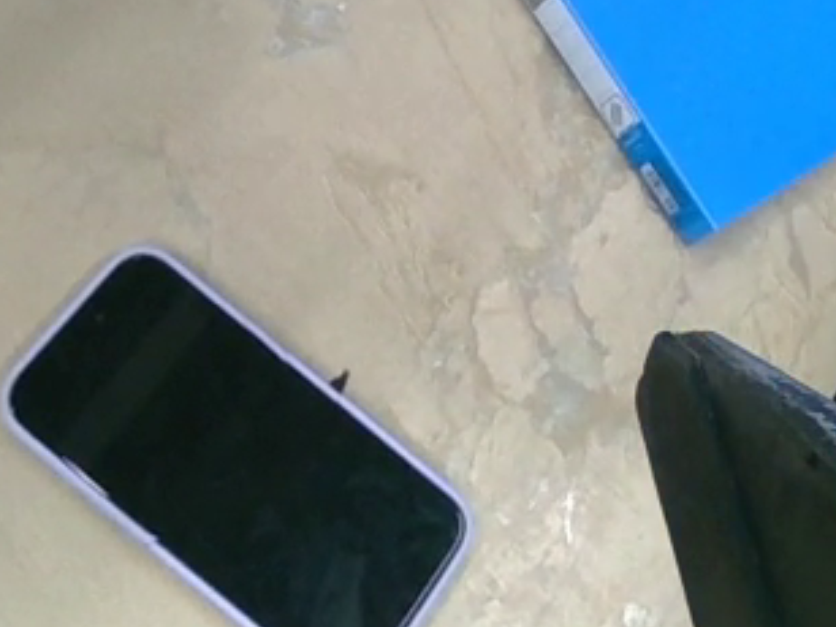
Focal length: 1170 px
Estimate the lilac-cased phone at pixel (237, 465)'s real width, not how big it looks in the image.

Around 76 millimetres, I'd say.

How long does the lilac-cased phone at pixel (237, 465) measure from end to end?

Estimated 151 millimetres.

